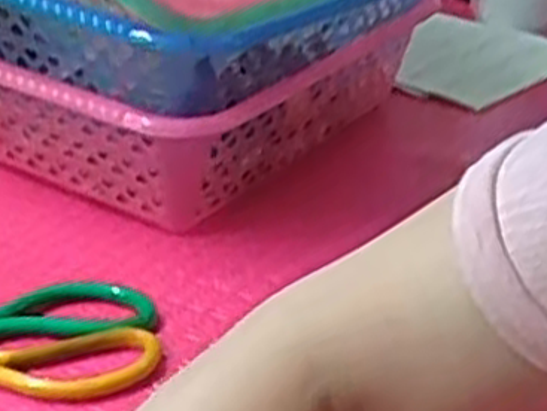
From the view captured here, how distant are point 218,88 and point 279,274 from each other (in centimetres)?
12.2

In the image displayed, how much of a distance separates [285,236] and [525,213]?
0.41 m

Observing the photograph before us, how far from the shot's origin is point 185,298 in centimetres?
60.9

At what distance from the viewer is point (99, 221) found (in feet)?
2.25

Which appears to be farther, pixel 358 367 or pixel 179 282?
pixel 179 282

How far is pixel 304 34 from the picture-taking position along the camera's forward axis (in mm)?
671

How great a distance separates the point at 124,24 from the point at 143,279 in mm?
153

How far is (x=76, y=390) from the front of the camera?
528 millimetres

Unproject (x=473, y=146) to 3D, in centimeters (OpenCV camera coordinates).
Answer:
(15.5, -4.5, 83.6)

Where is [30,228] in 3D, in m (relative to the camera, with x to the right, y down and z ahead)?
(-0.164, 0.015, 0.689)

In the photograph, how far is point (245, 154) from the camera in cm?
67.9

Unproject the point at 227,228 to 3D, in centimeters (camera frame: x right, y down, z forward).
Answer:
(-3.1, 1.5, 69.3)

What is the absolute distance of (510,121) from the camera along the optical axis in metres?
0.88

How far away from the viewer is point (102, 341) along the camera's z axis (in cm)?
56.3

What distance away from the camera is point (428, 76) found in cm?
91.2

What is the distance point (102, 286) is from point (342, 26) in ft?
0.80

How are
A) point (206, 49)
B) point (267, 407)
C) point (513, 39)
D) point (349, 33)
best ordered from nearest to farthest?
point (267, 407) → point (206, 49) → point (349, 33) → point (513, 39)

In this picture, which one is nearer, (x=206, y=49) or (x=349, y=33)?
(x=206, y=49)

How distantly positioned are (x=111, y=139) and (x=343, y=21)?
0.588 feet

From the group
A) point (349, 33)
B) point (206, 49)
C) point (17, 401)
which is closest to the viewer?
point (17, 401)

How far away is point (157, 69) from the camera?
600mm

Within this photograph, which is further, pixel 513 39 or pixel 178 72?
pixel 513 39

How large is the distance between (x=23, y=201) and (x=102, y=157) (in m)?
0.09
